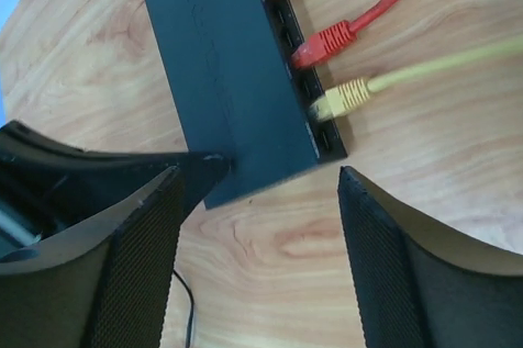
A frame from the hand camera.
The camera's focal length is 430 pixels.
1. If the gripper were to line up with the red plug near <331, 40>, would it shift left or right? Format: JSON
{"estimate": "right"}
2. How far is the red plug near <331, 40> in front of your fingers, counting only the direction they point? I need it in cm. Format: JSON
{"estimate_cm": 8.5}
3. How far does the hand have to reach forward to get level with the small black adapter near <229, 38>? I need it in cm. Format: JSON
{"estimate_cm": 11.5}
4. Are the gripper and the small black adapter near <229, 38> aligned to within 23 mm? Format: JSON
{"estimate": false}
